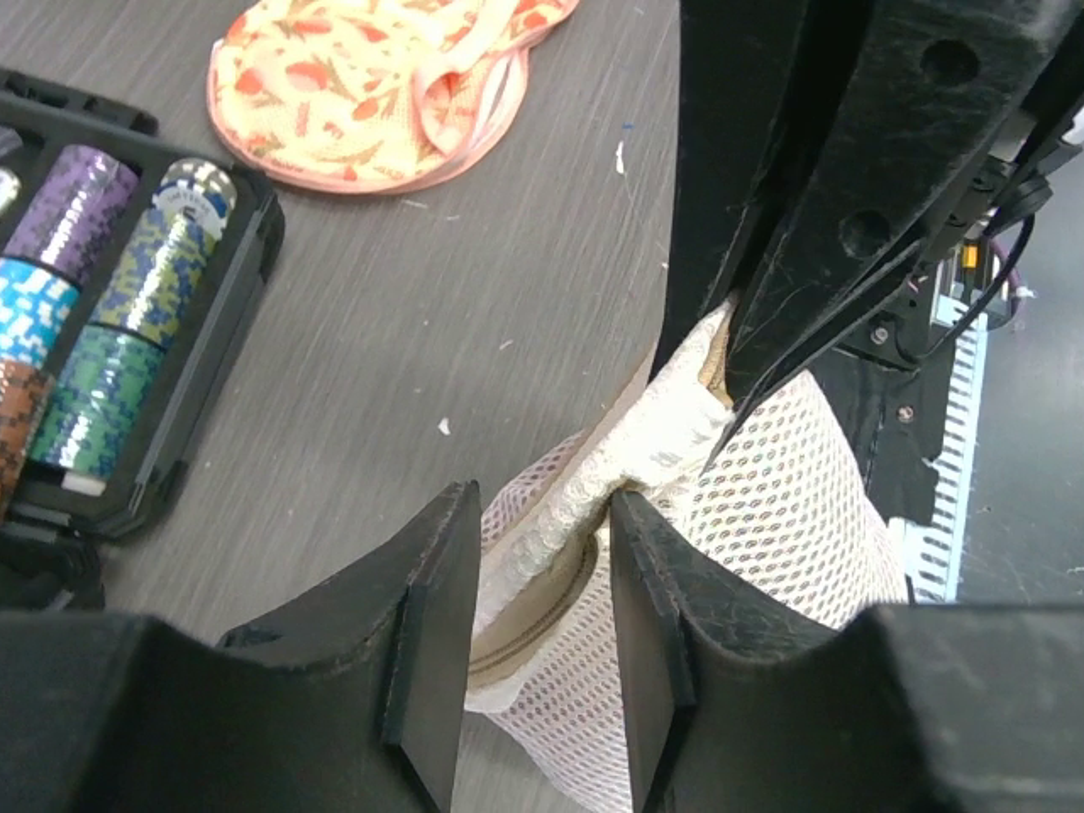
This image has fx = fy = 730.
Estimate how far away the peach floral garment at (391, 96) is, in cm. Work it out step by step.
Real size: about 20.4 cm
Edges: (207, 96), (522, 96)
Size in pixels = 522 - 207 = 315 px
Depth = focal length * real size / size in pixels = 730 * 20.4 / 315 = 47.3 cm
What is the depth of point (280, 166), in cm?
44.9
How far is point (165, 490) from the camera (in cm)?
37.1
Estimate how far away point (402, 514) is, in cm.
41.1
